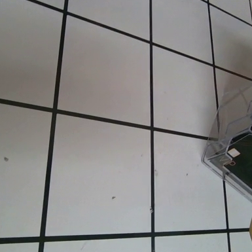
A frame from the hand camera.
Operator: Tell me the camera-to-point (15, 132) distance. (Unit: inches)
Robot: 7.7 inches
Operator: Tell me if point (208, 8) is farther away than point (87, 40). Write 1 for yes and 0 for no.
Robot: 1
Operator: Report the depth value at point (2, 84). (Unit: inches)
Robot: 7.9 inches
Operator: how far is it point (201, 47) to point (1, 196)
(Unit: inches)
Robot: 11.2 inches
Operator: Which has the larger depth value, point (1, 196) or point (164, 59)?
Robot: Point (164, 59)
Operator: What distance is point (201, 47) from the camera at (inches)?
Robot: 13.2 inches
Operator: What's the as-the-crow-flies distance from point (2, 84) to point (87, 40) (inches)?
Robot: 3.6 inches
